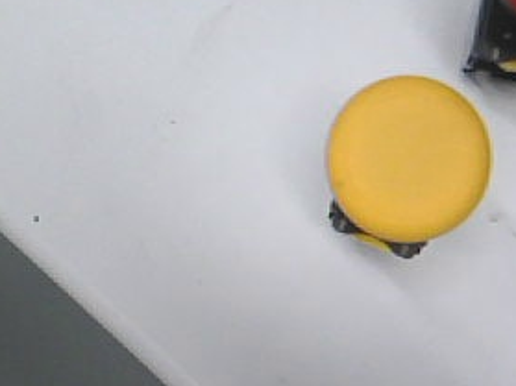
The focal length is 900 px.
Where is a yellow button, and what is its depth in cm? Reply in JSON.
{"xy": [409, 141], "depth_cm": 20.6}
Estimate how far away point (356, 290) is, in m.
0.28
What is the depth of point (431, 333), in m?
0.28
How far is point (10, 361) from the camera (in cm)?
103.4
